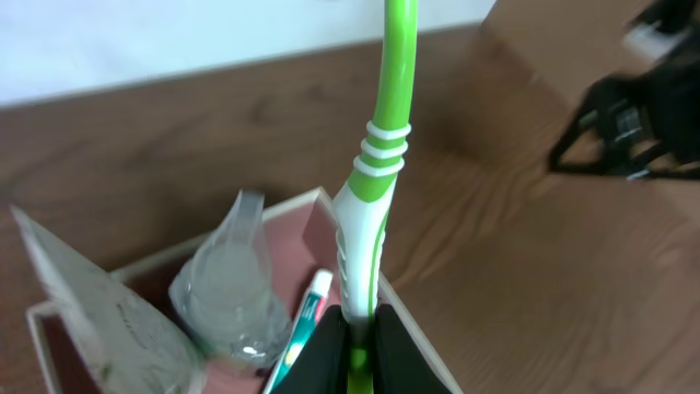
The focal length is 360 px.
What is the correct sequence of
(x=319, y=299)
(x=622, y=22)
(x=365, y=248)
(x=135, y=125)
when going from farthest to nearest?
1. (x=622, y=22)
2. (x=135, y=125)
3. (x=319, y=299)
4. (x=365, y=248)

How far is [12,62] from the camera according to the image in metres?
0.312

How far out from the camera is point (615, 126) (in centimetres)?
22.1

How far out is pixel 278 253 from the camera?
34.0 cm

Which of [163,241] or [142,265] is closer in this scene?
[142,265]

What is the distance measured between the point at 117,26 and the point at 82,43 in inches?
1.37

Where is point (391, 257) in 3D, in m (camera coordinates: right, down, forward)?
(0.040, 0.063, 0.375)

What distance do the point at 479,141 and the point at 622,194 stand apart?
0.255 metres

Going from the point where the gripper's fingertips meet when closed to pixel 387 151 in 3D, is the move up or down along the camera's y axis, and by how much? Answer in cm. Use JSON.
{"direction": "up", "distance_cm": 4.3}

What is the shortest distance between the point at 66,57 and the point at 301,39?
267 mm

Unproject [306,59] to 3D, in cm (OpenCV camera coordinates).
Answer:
(-6.6, -19.6, 50.4)

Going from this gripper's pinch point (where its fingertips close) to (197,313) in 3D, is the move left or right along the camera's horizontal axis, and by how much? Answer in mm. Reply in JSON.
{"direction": "left", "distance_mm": 77}

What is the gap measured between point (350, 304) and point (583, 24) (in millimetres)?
713

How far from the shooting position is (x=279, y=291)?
322 mm

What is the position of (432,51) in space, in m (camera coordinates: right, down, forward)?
(0.136, -0.250, 0.609)

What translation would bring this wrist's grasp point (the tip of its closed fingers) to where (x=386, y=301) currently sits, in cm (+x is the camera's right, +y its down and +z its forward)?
(2.5, 4.2, 16.4)

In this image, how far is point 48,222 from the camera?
29.8 cm

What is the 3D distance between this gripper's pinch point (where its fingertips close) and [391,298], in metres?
0.169

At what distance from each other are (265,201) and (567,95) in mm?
597

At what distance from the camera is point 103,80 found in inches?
14.66

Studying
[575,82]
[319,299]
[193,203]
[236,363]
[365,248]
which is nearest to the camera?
[365,248]

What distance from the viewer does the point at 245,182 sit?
1.223ft

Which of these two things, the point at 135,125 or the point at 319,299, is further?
the point at 135,125

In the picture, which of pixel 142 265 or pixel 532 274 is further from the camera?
pixel 532 274

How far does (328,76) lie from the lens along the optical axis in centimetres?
49.7

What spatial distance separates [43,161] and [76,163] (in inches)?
0.99

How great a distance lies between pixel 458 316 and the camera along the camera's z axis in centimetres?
36.2
